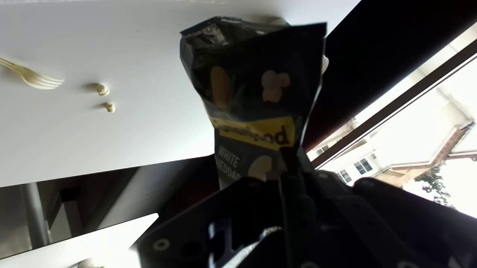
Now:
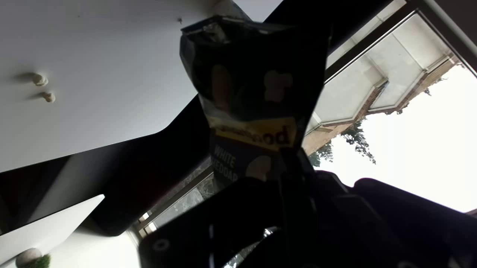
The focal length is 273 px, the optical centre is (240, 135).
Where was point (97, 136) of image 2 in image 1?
[150, 151]
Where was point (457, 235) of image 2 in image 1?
on the gripper
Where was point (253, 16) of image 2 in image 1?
hidden
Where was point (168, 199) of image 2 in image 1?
hidden
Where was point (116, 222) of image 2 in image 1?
hidden
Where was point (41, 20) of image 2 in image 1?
[107, 33]
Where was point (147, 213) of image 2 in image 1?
hidden
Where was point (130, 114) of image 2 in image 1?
[182, 133]
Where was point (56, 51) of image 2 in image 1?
[117, 63]
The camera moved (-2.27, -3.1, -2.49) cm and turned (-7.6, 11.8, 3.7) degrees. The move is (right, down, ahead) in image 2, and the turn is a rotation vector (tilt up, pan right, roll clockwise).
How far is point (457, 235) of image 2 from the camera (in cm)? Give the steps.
Same point in image 1: it moves with the camera, so can't triangulate
Estimated depth: about 9.3 cm
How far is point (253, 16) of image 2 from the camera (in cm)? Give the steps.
Same point in image 1: hidden, so can't triangulate
Estimated depth: about 63.8 cm
